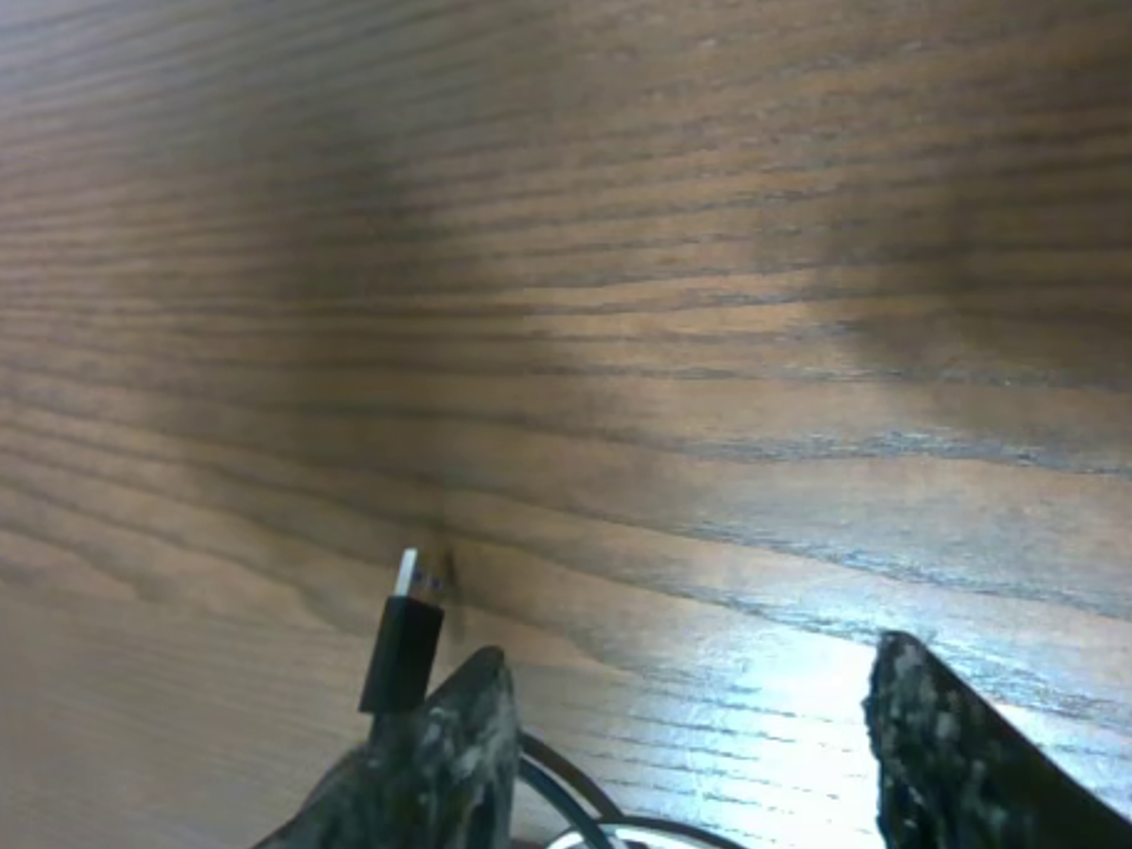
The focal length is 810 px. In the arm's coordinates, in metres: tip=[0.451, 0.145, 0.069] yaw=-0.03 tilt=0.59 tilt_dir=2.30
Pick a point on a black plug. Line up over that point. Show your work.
Black plug: at (403, 646)
Where the gripper would land: (832, 601)
Error right in the image ~ -0.097 m
Error up in the image ~ -0.017 m
Image right, in the arm's axes = (cos(yaw), sin(yaw)) = (cos(-0.03), sin(-0.03)) = (1.000, -0.030)
Image up, in the arm's axes = (-sin(yaw), cos(yaw)) = (0.030, 1.000)
Move = error right * image right + error up * image up = -0.097 * (1.000, -0.030) + (-0.017) * (0.030, 1.000) = (-0.098, -0.014) m
Target = tip + move = (0.451, 0.145) + (-0.098, -0.014) = (0.353, 0.131) m
Distance to move = sqrt((-0.098)**2 + (-0.014)**2) = 0.099 m
Lined up before moving (within 0.02 m)? 0.099 >= 0.02, so no
